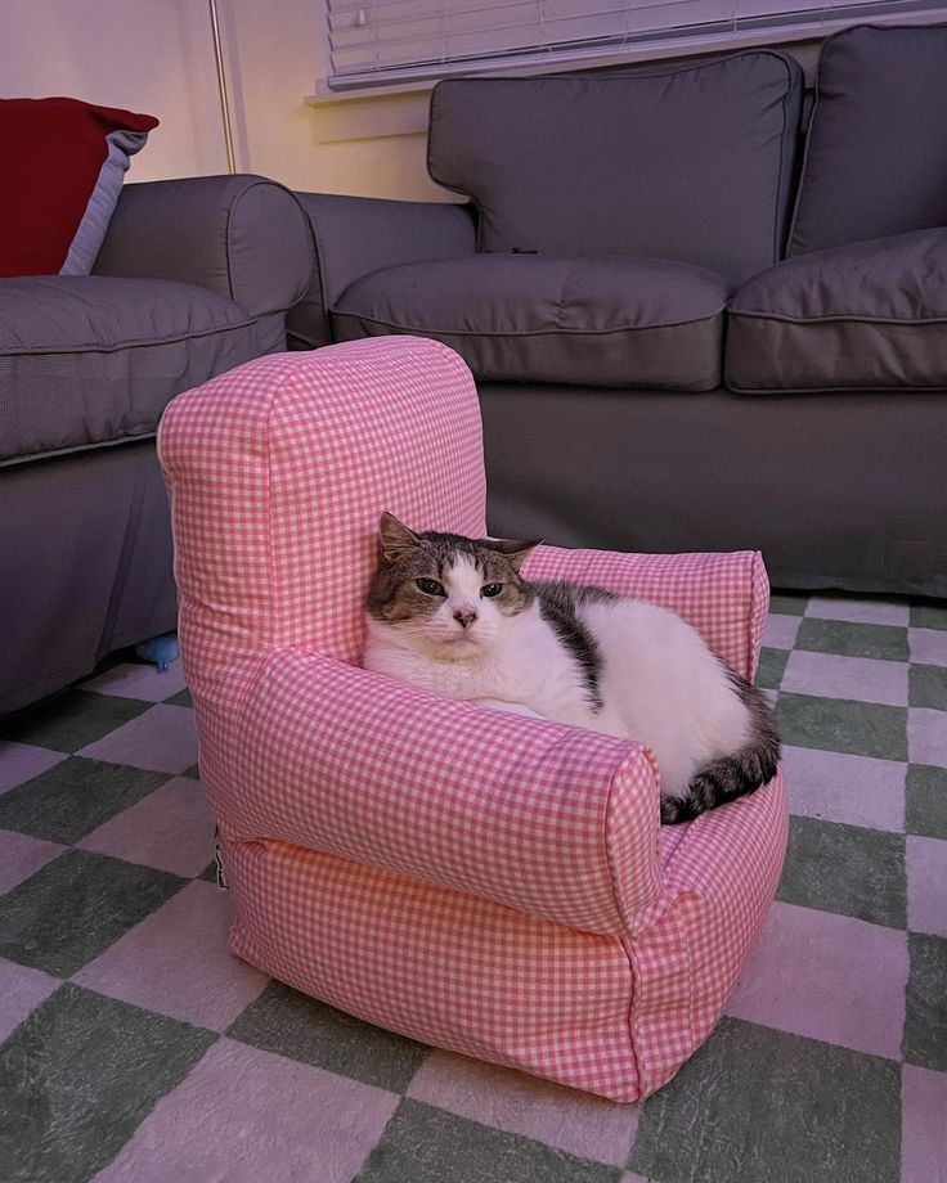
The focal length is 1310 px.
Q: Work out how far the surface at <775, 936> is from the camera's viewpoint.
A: Its depth is about 123 cm.
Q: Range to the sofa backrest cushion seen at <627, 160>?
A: About 225 cm.
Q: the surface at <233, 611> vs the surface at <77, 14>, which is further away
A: The surface at <77, 14>, by depth.
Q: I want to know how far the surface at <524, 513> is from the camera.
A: Maybe 202 cm.
